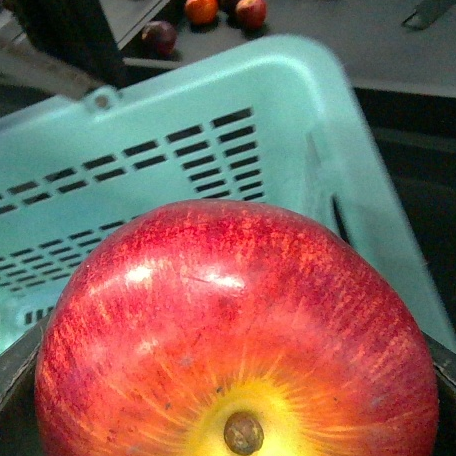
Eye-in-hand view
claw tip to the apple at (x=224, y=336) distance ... 40 millimeters.
